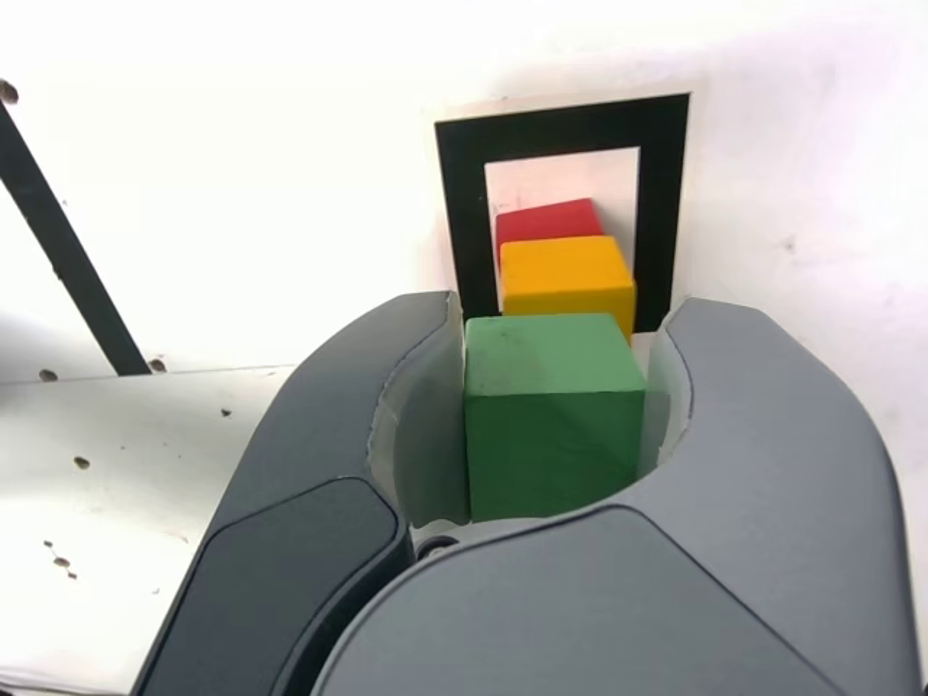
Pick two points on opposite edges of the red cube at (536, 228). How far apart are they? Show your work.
True size ≈ 4.2 cm
Endpoints: (496, 240), (597, 210)
Size in pixels = √((597 − 496)² + (240 − 210)²) = 105 px
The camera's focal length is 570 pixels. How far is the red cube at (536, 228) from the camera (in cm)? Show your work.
Distance = focal length × true size ÷ size in pixels = 570 × 4.2 ÷ 105 = 22.8 cm
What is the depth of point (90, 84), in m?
0.22
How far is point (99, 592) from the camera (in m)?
0.42
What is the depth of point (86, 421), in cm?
32.2
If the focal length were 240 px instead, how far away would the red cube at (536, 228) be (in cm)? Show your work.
Distance = focal length × true size ÷ size in pixels = 240 × 4.2 ÷ 105 = 9.6 cm
